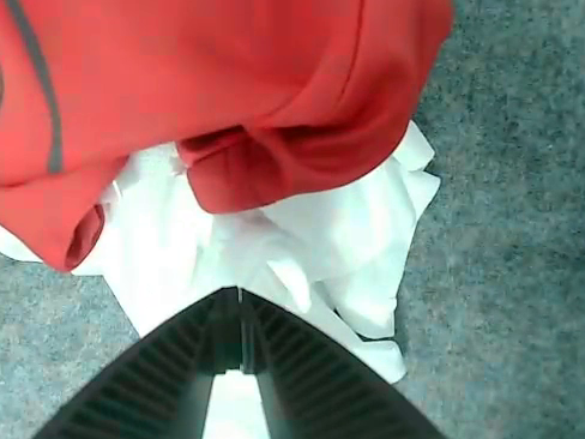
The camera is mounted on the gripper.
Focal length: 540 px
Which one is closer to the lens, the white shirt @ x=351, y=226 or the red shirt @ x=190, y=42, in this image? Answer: The red shirt.
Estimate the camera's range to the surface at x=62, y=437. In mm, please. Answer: ~83mm.
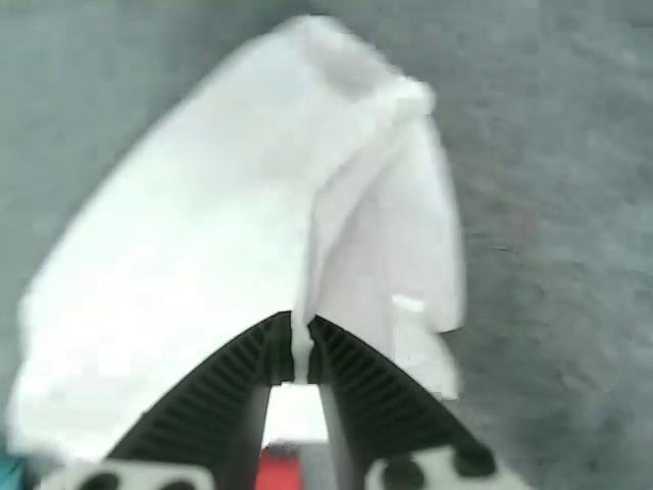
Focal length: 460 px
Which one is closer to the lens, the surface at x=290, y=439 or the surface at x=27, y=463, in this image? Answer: The surface at x=290, y=439.
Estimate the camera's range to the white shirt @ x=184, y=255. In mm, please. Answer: ~229mm.
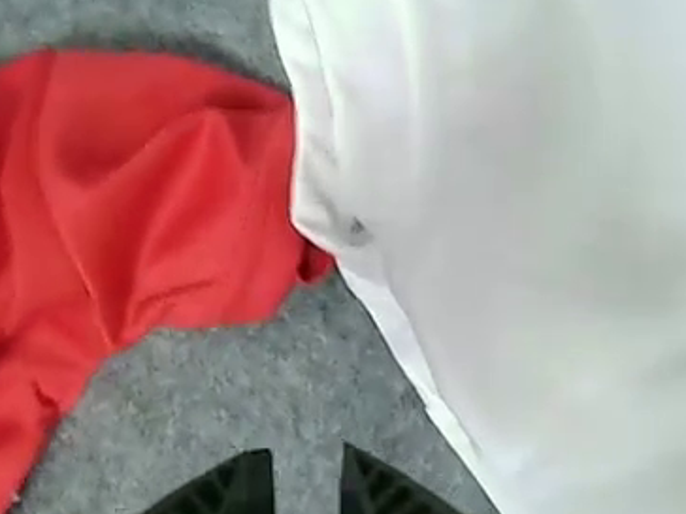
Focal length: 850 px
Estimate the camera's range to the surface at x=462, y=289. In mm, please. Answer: ~219mm.
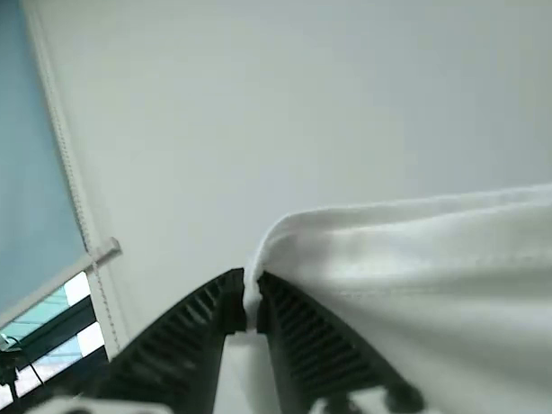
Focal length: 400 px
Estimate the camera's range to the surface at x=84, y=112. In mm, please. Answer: ~460mm.
